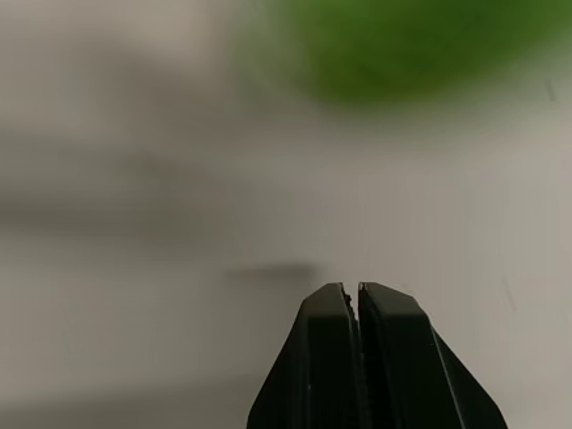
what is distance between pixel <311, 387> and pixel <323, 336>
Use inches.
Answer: 0.4 inches.
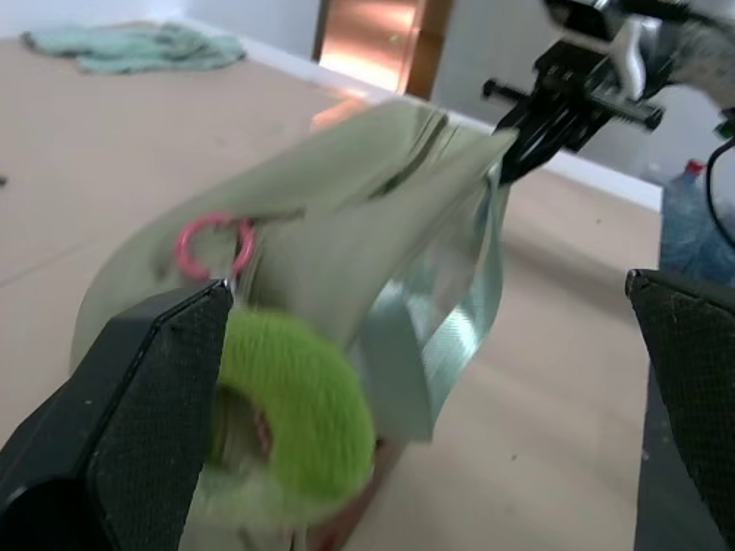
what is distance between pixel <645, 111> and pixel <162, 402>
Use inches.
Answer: 12.8 inches.
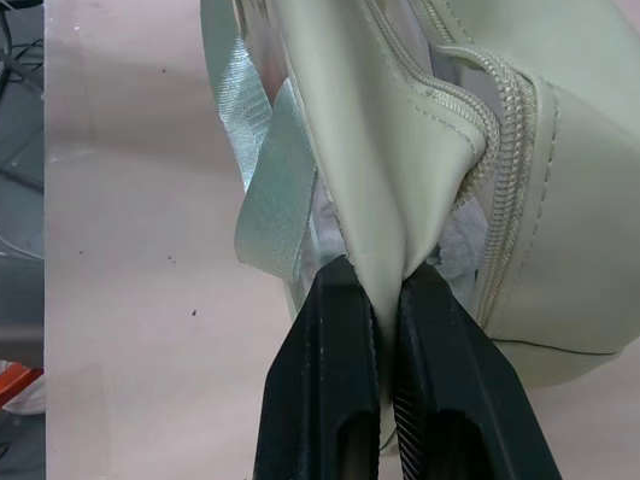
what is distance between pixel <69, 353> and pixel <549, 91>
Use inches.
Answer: 8.4 inches.
